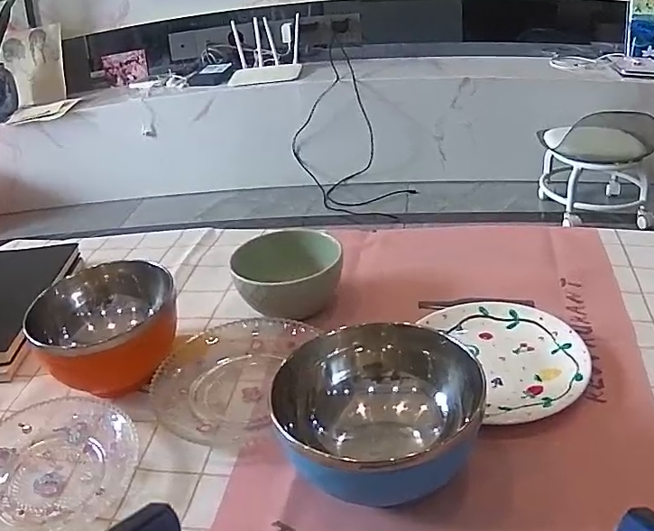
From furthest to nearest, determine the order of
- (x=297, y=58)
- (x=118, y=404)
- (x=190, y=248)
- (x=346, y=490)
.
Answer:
(x=297, y=58)
(x=190, y=248)
(x=118, y=404)
(x=346, y=490)

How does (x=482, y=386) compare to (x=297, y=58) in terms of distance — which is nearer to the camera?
(x=482, y=386)

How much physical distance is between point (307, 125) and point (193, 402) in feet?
4.577

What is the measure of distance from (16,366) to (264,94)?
1.336 meters

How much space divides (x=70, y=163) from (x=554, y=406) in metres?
1.824

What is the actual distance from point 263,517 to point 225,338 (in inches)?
7.65

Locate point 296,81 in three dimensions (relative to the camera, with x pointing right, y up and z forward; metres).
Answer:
(-0.087, 0.488, 1.752)

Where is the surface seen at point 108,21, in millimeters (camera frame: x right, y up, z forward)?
(-700, 785, 1980)

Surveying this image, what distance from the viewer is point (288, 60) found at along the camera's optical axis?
6.239 ft

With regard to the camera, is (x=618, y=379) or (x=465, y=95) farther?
(x=465, y=95)

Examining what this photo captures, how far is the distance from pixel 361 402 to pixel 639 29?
1754 millimetres

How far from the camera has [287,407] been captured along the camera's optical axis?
392mm

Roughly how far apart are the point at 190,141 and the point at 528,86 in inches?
36.45

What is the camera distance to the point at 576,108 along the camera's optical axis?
5.446 feet

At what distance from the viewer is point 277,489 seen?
410 mm

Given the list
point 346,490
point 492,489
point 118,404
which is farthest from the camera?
point 118,404

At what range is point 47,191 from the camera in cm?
200.0

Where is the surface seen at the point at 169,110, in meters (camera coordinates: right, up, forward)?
(-0.445, 0.439, 1.835)

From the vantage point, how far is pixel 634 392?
0.447m

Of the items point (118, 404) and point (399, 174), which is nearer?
point (118, 404)

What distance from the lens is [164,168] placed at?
6.291 feet

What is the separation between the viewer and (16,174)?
1982mm

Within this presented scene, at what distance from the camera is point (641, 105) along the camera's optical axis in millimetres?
1623
